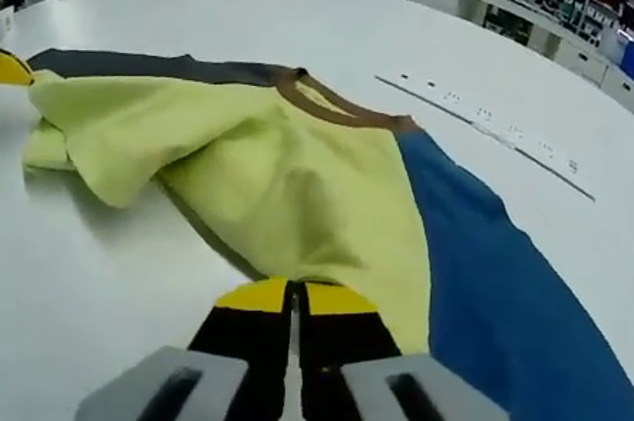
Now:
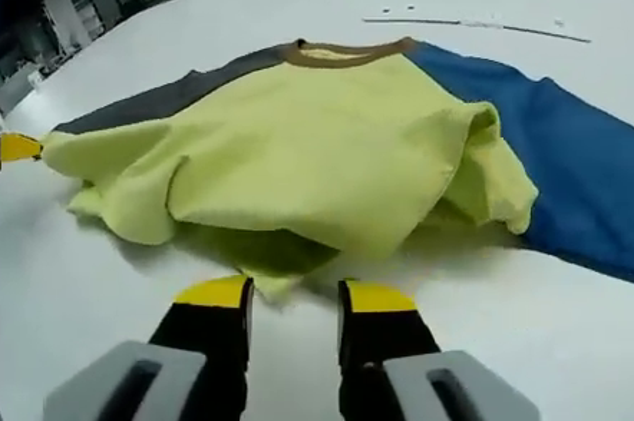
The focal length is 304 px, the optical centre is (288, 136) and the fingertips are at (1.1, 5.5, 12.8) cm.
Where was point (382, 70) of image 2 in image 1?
[362, 140]
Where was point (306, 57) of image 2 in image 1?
[296, 92]
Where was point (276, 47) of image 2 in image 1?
[275, 67]
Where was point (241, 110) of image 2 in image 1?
[211, 119]
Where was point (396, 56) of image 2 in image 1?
[385, 132]
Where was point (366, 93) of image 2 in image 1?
[333, 156]
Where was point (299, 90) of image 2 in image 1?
[272, 123]
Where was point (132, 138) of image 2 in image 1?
[106, 103]
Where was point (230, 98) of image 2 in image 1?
[207, 101]
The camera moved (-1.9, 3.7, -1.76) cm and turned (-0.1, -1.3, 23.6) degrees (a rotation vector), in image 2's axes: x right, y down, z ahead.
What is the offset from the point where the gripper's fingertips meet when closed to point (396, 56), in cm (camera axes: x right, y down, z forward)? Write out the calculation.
Match in image 1: (385, 132)
Lens distortion: too large to triangulate
Depth by eye ≈ 22.9 cm
Right of the camera ≈ 8.7 cm
Down from the camera ≈ -6.5 cm
Offset = (right, down, depth) − fingertips = (8.7, -6.5, 22.9) − (1.1, 5.5, 12.8) = (7.6, -12.0, 10.1) cm
Between the fingers? no
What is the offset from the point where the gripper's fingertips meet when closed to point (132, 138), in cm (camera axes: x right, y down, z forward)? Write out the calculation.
Match in image 1: (106, 103)
Lens distortion: too large to triangulate
Depth by eye ≈ 20.1 cm
Right of the camera ≈ -11.4 cm
Down from the camera ≈ 0.1 cm
Offset = (right, down, depth) − fingertips = (-11.4, 0.1, 20.1) − (1.1, 5.5, 12.8) = (-12.5, -5.4, 7.3) cm
Between the fingers? no
